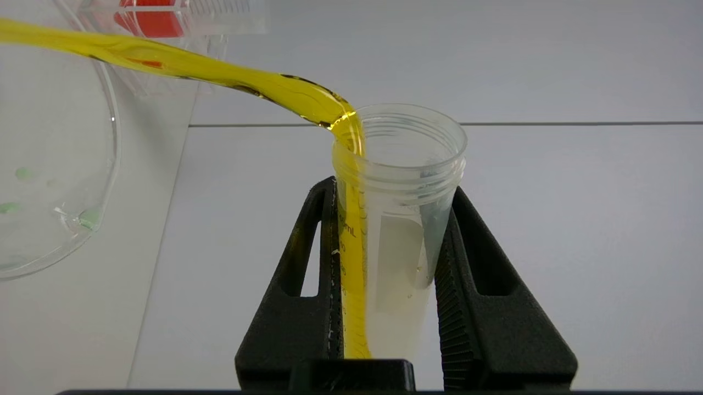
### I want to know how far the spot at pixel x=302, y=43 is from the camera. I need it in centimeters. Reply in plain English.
The distance from the camera to the spot at pixel x=302, y=43 is 47.7 centimetres.

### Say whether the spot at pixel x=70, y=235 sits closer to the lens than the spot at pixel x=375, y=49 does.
Yes.

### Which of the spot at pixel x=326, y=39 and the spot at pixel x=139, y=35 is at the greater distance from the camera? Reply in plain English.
Of the spot at pixel x=326, y=39 and the spot at pixel x=139, y=35, the camera is farther from the spot at pixel x=326, y=39.

